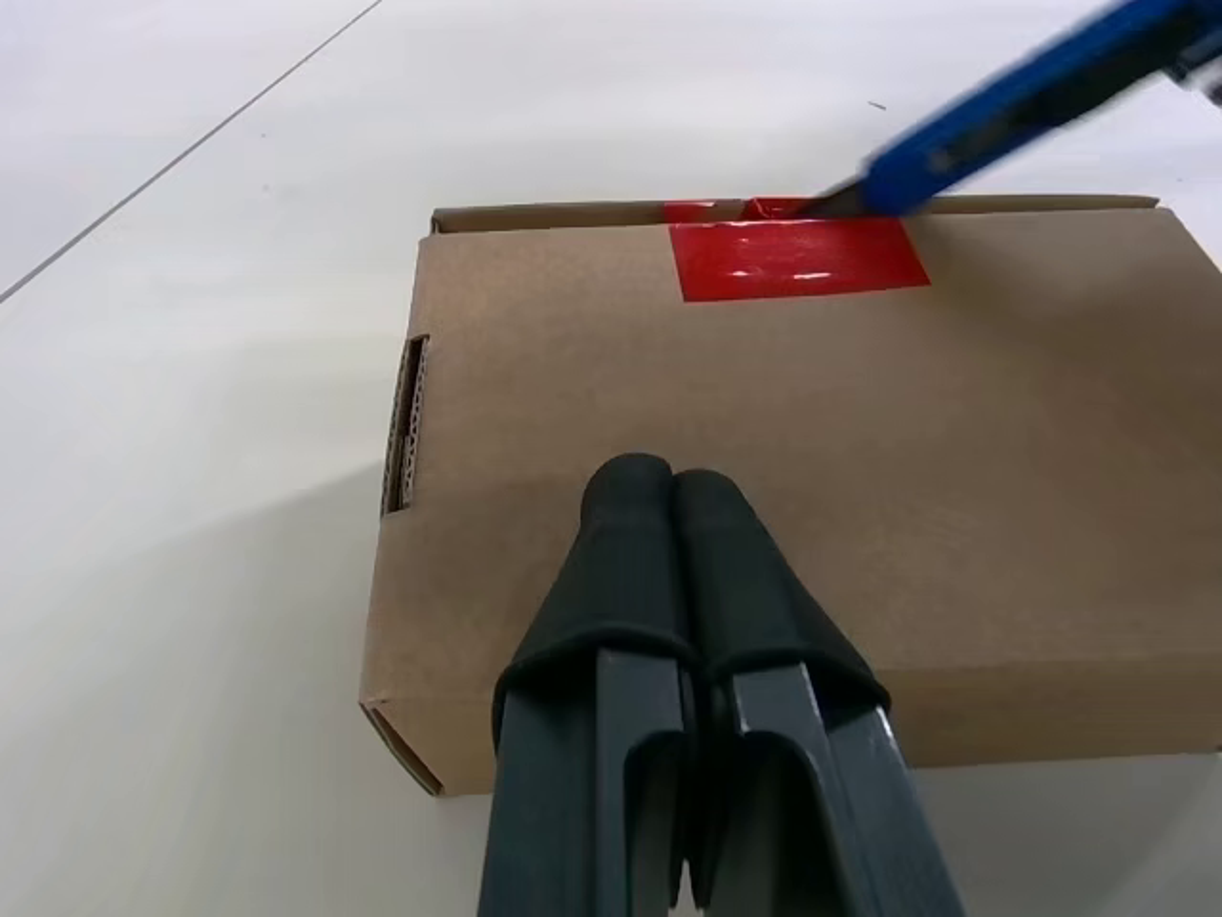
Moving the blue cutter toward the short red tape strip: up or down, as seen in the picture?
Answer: down
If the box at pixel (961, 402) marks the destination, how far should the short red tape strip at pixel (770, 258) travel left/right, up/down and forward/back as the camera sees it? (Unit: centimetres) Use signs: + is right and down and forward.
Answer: 2.7, 2.9, -2.2
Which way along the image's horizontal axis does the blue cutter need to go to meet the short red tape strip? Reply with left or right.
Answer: left
